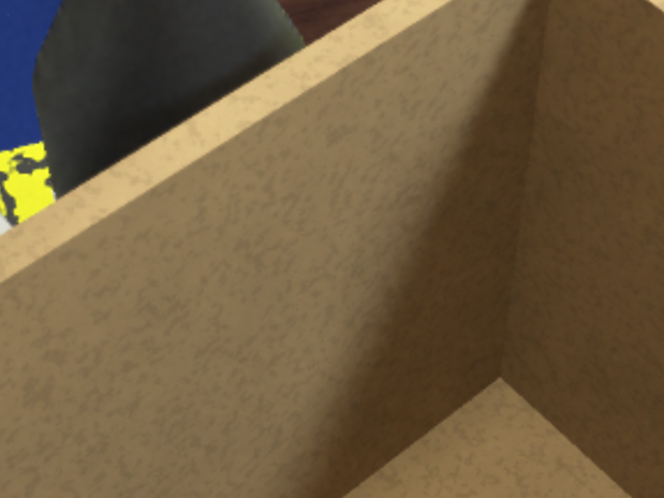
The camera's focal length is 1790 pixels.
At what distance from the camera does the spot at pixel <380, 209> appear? About 0.510 metres.
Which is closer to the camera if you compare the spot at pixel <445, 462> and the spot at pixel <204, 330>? The spot at pixel <204, 330> is in front.
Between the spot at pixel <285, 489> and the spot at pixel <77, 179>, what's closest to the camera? Pretty sure it's the spot at pixel <77, 179>.
